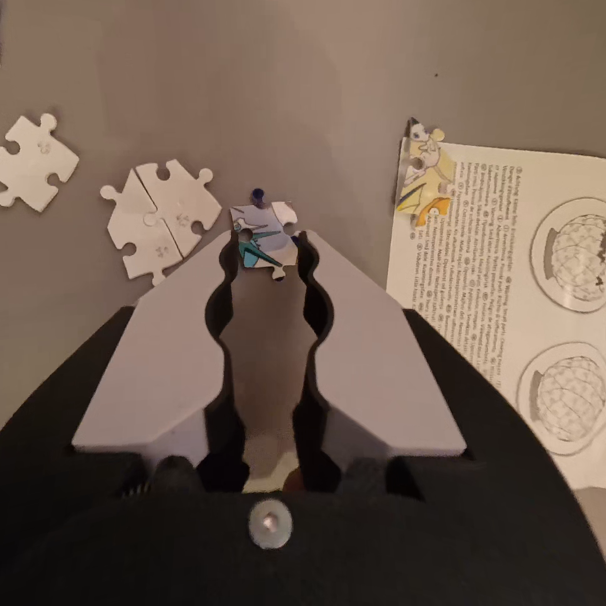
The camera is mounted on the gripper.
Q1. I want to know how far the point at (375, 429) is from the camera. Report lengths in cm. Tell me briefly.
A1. The point at (375, 429) lies at roughly 6.9 centimetres from the camera.

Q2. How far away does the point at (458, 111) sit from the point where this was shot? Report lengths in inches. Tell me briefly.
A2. The depth of the point at (458, 111) is 6.3 inches.

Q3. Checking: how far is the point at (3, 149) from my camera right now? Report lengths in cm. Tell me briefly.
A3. In this image, the depth of the point at (3, 149) is roughly 13.0 centimetres.

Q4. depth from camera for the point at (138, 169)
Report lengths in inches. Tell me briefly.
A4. The point at (138, 169) has a depth from the camera of 5.5 inches.

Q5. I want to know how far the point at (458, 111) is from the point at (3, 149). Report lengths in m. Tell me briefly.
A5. Taking depth into account, the point at (458, 111) and the point at (3, 149) are 0.190 metres apart.

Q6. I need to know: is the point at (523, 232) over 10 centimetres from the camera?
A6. yes

